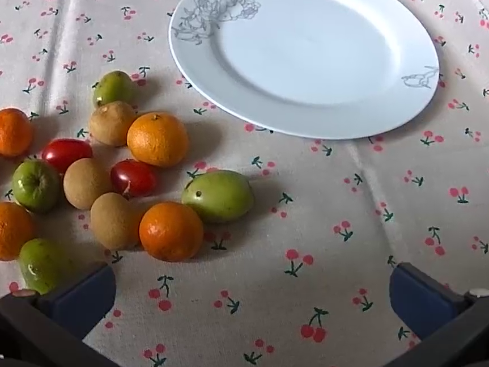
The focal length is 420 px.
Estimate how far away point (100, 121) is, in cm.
23.3
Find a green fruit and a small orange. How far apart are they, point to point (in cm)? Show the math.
Green fruit: pixel (221, 197), depth ~ 21.0 cm
Small orange: pixel (171, 230), depth ~ 19.5 cm
Gap in the image plane ~ 2.7 cm
Depth gap = 21.0 - 19.5 = 1.5 cm
Distance = sqrt(gap in the image plane**2 + depth gap**2) = sqrt(2.7**2 + 1.5**2) = 3.1 cm
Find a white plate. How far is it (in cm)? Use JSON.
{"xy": [303, 51], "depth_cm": 30.4}
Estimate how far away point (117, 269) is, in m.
0.21
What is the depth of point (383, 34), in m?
0.32
